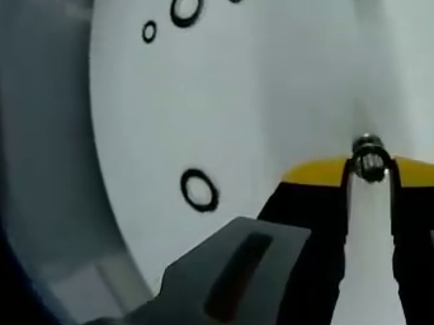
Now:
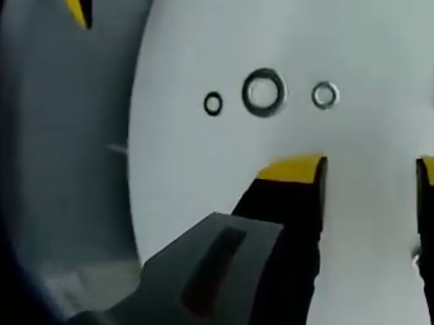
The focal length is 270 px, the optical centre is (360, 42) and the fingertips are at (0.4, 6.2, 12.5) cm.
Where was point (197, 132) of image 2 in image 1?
[140, 64]
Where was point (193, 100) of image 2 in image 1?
[134, 35]
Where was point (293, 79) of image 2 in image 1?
out of view
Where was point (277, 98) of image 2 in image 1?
[198, 5]
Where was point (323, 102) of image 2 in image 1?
out of view
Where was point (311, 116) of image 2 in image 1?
[228, 12]
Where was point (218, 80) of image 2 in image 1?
[152, 9]
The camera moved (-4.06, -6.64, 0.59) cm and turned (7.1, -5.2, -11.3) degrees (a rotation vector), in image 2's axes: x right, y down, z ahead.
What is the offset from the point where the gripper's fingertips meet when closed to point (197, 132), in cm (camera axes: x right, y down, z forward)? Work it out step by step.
In image 1: (140, 64)
Lens distortion: too large to triangulate
Depth ≈ 17.5 cm
Right of the camera ≈ -12.8 cm
Down from the camera ≈ 7.1 cm
Offset = (right, down, depth) − fingertips = (-12.8, 7.1, 17.5) − (0.4, 6.2, 12.5) = (-13.2, 0.9, 5.0) cm
Between the fingers? no
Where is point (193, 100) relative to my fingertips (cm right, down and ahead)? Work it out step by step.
In image 1: (134, 35)
Lens distortion: too large to triangulate
Depth ≈ 18.3 cm
Right of the camera ≈ -13.4 cm
Down from the camera ≈ 4.7 cm
Offset = (right, down, depth) − fingertips = (-13.4, 4.7, 18.3) − (0.4, 6.2, 12.5) = (-13.8, -1.5, 5.8) cm
Between the fingers? no
